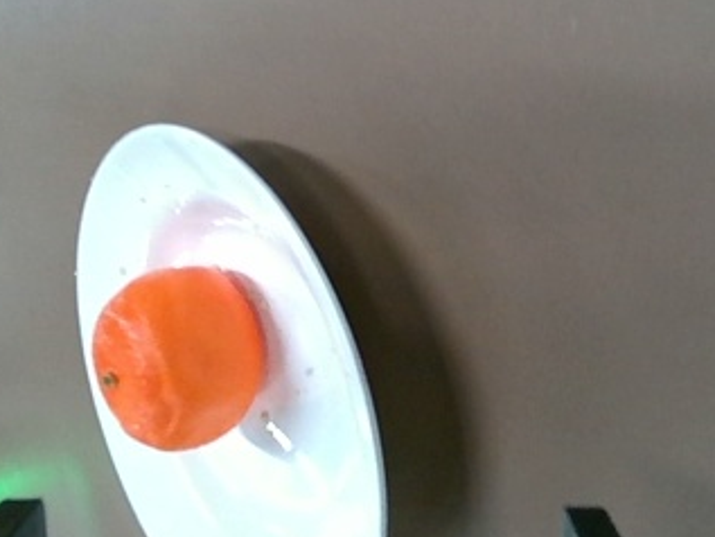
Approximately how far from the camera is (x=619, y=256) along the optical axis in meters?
0.235

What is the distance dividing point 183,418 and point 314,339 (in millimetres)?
60

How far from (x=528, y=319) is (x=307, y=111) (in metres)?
0.118

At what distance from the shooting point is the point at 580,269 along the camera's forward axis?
0.246m

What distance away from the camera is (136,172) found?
1.221ft

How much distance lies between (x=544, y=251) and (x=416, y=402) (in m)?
0.087

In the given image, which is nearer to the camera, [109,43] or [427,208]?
[427,208]

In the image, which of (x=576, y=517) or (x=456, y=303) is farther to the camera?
(x=456, y=303)

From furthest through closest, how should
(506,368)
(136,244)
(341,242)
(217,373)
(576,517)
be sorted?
(136,244) > (217,373) > (341,242) > (506,368) > (576,517)

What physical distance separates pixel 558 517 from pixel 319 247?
131 mm

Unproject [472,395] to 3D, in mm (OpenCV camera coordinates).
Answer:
(38, 42, 292)

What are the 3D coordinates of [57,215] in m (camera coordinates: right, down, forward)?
(-0.184, -0.033, 0.538)

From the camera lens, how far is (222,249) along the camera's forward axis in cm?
37.6

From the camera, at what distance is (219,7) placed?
1.154 feet

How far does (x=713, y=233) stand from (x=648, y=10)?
58 mm

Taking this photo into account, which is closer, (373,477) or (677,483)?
(677,483)

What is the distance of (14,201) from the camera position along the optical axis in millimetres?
588

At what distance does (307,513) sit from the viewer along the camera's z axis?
0.361 meters

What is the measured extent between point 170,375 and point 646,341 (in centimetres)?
18.1

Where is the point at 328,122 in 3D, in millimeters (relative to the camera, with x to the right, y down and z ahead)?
(-11, -53, 316)

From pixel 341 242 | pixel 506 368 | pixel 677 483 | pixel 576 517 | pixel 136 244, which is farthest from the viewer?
pixel 136 244

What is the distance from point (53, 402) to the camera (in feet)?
2.018

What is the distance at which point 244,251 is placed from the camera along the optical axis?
36.3 cm
